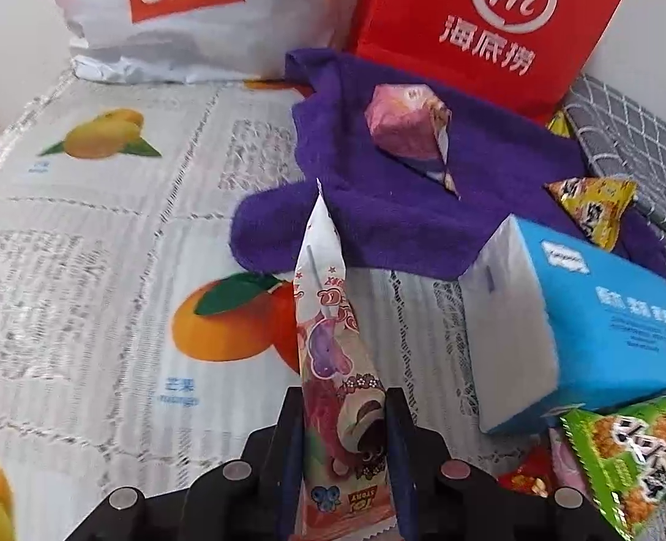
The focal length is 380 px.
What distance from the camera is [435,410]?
0.510 ft

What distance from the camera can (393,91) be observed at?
24.8 cm

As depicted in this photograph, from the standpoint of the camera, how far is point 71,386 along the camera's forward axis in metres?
0.120

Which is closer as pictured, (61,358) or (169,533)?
(169,533)

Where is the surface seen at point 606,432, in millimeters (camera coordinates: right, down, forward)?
(118, 67, 119)

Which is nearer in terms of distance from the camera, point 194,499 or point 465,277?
point 194,499

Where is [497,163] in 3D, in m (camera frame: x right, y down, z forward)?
(0.147, -0.100, 0.309)

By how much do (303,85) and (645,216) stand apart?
15.43 inches

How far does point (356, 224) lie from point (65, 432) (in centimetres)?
15.3

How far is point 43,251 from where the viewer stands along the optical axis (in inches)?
5.93

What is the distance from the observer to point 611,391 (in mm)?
122

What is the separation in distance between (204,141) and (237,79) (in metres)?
0.104

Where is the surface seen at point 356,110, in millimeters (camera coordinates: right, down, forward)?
(19, -132, 290)

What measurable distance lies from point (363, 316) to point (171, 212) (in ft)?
0.375

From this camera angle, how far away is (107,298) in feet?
0.484

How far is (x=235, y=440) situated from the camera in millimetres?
128

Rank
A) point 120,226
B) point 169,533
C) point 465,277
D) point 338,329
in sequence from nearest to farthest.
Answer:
1. point 169,533
2. point 338,329
3. point 120,226
4. point 465,277

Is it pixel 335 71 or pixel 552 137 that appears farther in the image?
pixel 552 137

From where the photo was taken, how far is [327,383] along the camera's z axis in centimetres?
10.3

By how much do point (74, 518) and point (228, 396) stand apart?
81 mm

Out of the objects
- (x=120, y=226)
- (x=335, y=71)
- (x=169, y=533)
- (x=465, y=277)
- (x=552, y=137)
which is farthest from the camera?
(x=552, y=137)

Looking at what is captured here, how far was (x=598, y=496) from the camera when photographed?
0.355ft

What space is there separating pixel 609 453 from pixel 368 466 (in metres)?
0.112
